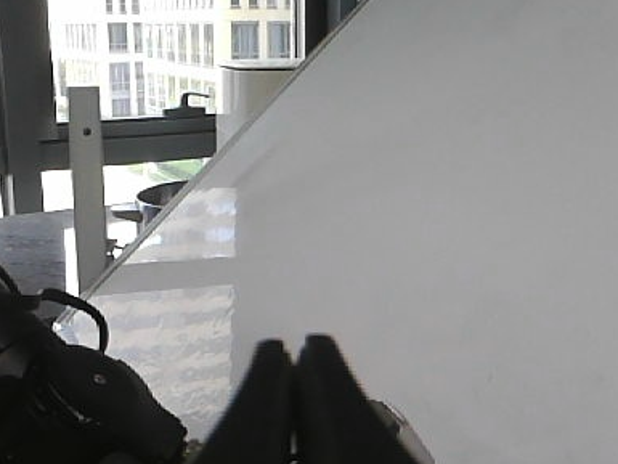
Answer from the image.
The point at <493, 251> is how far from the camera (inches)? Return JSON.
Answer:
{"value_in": 20.7}
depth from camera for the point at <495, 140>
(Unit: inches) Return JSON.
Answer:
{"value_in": 23.5}
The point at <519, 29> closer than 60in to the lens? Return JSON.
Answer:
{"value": true}
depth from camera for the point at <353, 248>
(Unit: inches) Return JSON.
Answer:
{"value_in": 25.2}
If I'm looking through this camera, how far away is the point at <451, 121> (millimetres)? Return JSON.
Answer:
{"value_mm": 652}
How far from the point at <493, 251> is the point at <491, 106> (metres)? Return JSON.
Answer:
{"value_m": 0.151}
